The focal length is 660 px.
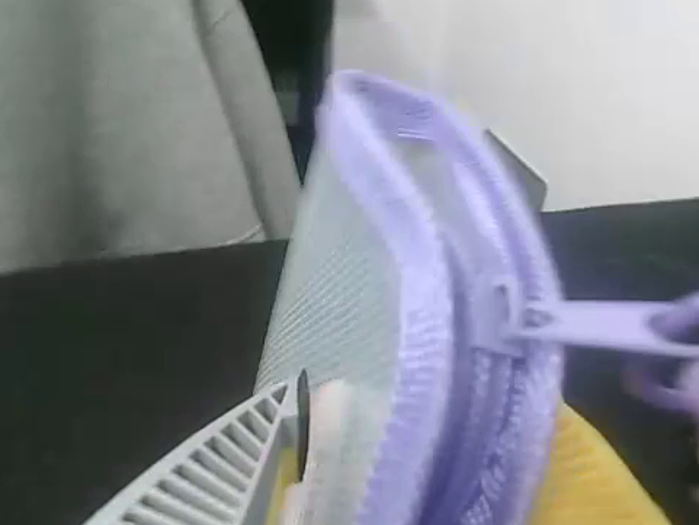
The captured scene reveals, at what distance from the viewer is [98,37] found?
0.490 metres

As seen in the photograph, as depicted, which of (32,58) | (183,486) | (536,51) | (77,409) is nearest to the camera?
(183,486)

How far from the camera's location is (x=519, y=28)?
1143 mm

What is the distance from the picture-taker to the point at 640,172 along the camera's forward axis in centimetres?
95.7

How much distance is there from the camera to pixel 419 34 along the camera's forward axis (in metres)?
1.454

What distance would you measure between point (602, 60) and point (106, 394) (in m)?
0.882

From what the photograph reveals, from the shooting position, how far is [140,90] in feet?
1.708

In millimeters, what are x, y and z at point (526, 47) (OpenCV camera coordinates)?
(306, -371, 1136)

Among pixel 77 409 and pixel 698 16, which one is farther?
pixel 698 16

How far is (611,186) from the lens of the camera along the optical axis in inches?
40.17

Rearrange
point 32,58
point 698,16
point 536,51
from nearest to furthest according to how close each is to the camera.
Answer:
point 32,58 < point 698,16 < point 536,51

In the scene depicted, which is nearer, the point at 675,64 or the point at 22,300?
the point at 22,300

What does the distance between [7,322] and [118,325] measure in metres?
0.067

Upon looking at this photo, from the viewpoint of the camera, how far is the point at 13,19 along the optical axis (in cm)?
44.8

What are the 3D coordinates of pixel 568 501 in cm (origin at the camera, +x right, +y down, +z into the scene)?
(3.4, 3.7, 10.1)

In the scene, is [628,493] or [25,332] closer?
[628,493]

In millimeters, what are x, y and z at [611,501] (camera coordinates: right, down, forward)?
(40, 37, 101)

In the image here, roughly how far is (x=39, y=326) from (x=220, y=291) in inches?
4.27

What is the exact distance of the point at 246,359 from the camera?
38.5 centimetres

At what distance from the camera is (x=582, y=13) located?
1.000 m

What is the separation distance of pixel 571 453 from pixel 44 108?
1.556 ft

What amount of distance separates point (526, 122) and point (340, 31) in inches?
28.91

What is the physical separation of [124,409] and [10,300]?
0.428 ft
